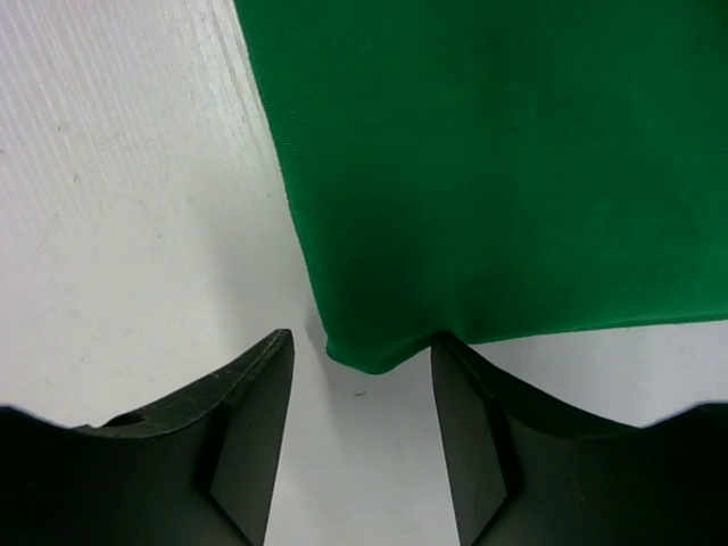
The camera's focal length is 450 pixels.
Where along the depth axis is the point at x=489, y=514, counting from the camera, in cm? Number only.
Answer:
7.6
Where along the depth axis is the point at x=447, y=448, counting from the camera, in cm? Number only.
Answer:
11.6
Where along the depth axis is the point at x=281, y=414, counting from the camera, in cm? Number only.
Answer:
12.6
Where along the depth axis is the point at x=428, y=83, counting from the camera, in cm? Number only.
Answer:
11.9
